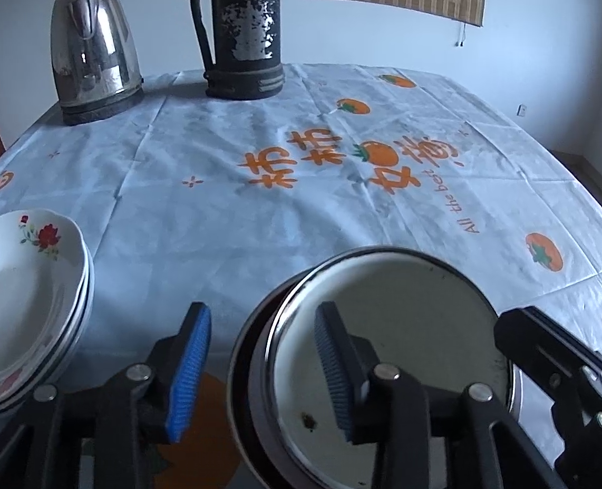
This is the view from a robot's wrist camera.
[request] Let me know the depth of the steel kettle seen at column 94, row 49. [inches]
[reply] 14.0
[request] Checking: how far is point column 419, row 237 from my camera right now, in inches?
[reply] 10.6
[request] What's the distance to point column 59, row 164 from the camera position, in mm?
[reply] 322
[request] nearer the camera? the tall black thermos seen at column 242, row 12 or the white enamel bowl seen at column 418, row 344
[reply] white enamel bowl
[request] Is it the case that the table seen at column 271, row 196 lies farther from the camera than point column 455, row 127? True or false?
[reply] false
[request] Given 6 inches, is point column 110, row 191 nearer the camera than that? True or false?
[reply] false
